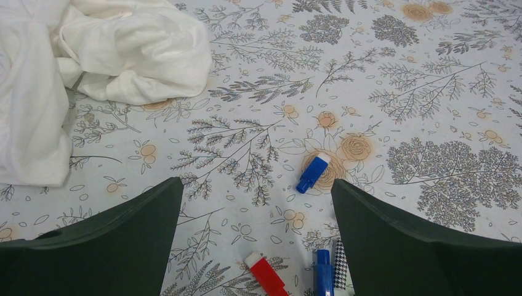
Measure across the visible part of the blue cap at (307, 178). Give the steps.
True size ≈ 4.1 cm
Opposite edges: (297, 191), (327, 155)
Apparent size = √((327 - 297)² + (191 - 155)²) = 47 px
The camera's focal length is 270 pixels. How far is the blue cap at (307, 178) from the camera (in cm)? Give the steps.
Distance from the camera = focal length × true size / apparent size = 270 × 4.1 / 47 = 23.6 cm
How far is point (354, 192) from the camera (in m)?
0.120
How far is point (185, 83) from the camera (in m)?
0.261
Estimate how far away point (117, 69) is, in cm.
24.1
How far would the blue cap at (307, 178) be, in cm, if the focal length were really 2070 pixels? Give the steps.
Distance from the camera = focal length × true size / apparent size = 2070 × 4.1 / 47 = 180.6 cm
